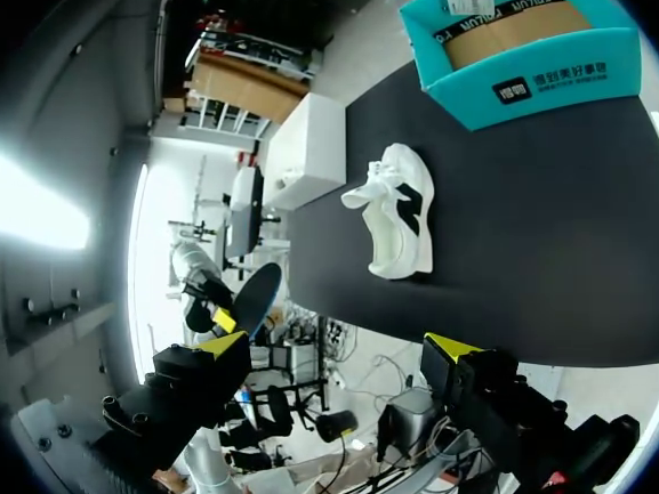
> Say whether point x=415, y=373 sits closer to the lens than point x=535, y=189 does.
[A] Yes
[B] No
B
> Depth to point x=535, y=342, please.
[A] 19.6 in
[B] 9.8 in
B
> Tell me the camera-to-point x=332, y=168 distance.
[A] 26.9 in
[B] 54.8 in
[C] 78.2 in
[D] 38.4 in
A
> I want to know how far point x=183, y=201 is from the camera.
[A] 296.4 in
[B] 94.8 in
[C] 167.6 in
C
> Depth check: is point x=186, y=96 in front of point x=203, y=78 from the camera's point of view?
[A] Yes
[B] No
B
